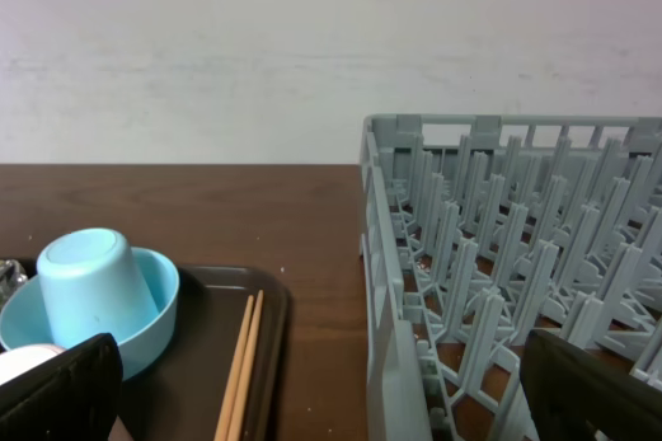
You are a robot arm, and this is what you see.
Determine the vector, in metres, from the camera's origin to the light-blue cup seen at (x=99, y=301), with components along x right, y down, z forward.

[-0.137, 0.055, 0.266]

